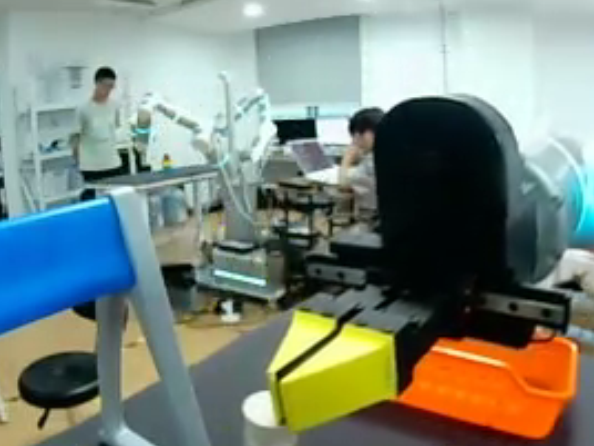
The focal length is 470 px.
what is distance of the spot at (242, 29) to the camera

20.8 ft

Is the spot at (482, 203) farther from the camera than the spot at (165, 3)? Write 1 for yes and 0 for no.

0

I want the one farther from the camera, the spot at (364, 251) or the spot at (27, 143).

the spot at (27, 143)

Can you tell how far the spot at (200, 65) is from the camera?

19.3 ft

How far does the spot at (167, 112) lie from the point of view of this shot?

9.1 ft

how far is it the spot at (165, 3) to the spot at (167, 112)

8.7 ft

